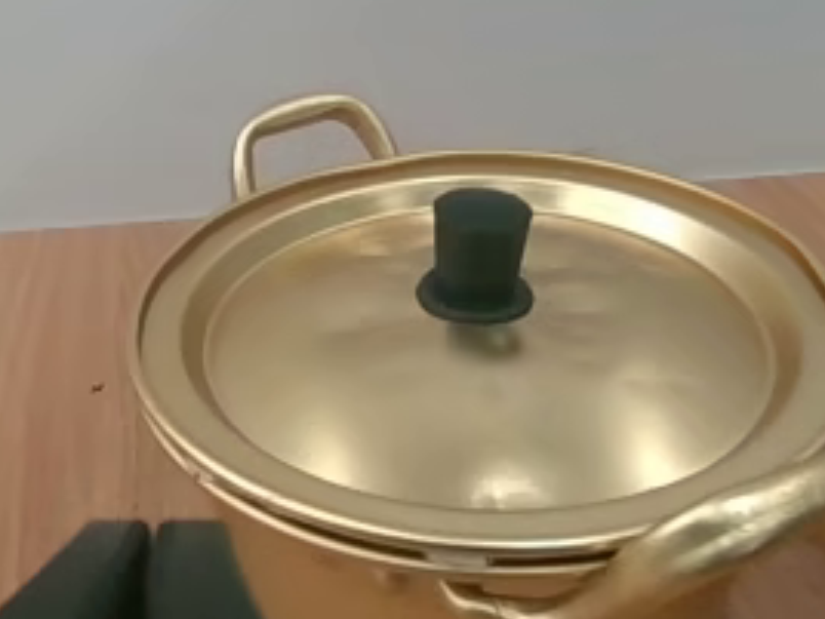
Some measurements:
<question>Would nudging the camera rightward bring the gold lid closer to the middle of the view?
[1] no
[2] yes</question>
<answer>2</answer>
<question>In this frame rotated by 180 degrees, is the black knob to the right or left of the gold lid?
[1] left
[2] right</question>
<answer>2</answer>
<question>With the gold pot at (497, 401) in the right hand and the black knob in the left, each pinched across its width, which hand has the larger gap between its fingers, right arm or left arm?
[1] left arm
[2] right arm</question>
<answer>2</answer>
